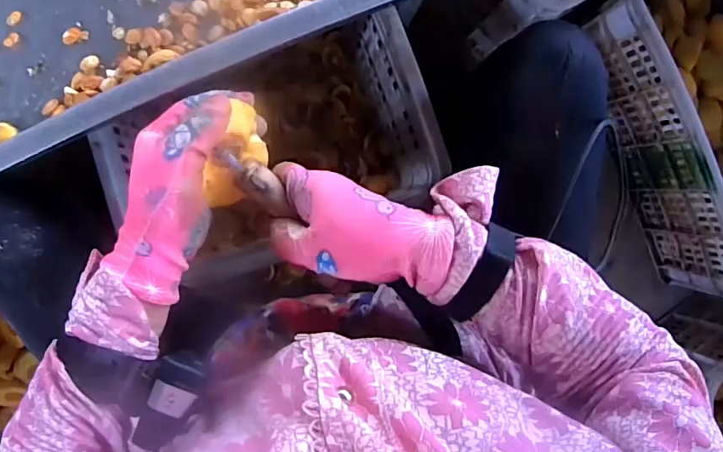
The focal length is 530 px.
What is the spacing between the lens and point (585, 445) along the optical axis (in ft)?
0.817

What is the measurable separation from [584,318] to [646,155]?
0.647 meters

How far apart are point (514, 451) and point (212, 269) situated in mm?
368

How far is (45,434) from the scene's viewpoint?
0.265 m

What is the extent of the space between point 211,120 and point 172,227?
7.0 centimetres

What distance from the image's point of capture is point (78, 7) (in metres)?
0.392

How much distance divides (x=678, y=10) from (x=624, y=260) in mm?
474

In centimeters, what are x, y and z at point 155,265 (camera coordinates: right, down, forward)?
(-12.2, 2.6, 29.7)

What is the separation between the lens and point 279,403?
29.0 centimetres

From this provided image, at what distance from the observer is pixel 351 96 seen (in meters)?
0.751

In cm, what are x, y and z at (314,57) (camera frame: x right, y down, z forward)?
(-7.0, -26.4, 79.3)

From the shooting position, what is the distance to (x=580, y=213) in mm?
409

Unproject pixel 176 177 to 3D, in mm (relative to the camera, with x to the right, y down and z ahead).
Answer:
(-106, -28, 288)

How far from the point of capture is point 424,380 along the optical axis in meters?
0.297

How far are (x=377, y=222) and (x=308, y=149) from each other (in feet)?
1.443

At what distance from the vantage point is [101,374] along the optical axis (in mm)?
285

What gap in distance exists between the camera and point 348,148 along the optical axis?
0.743 m

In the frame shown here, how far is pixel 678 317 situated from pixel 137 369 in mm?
1037
